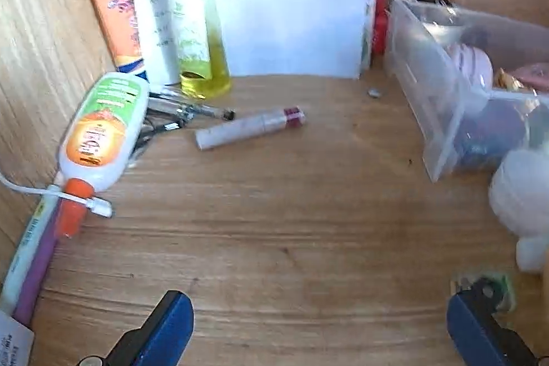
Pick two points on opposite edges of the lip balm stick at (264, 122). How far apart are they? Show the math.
Real size ≈ 8.4 cm
Edges: (195, 141), (304, 112)
Apparent size = sqrt((304 - 195)^2 + (141 - 112)^2) = 113 px
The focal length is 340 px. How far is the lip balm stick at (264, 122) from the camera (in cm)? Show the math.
Distance = focal length * real size / apparent size = 340 * 8.4 / 113 = 25.3 cm
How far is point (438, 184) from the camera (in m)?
0.23
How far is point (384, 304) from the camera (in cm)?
17.1
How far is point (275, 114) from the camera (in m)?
0.25
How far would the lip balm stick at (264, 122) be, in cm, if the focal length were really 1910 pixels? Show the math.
Distance = focal length * real size / apparent size = 1910 * 8.4 / 113 = 142.0 cm
